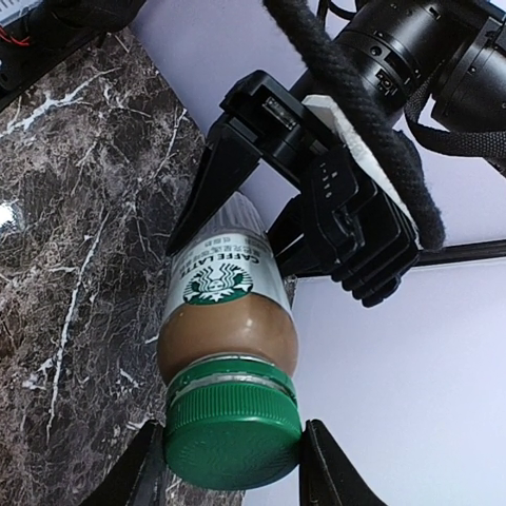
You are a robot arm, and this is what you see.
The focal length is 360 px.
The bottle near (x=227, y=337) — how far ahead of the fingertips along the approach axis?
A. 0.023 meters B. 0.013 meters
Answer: A
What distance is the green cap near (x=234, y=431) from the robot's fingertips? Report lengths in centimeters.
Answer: 1.4 centimeters
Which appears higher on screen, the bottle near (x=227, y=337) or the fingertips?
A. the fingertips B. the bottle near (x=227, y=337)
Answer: B
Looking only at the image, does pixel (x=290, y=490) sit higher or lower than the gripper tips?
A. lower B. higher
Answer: A
